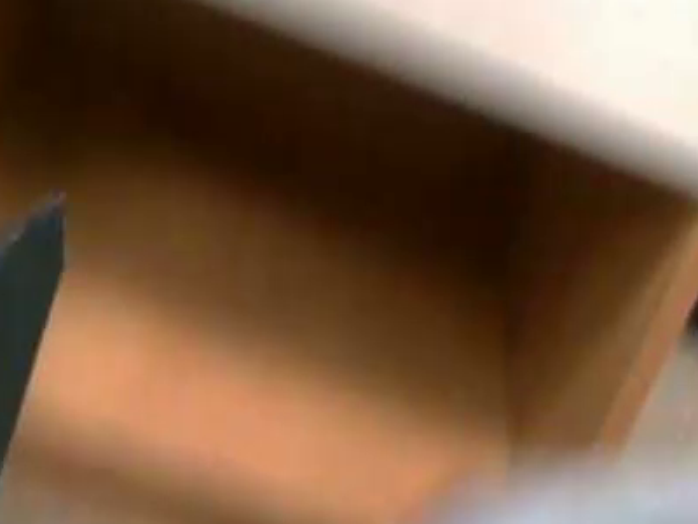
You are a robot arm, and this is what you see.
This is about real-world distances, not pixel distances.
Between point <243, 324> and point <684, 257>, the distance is 0.271 m.
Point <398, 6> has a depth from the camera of 0.305 m.
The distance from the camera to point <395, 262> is 0.596 m.
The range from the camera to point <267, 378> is 0.505 m.
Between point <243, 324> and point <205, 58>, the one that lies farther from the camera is point <205, 58>.
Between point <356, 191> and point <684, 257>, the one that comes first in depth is point <684, 257>.
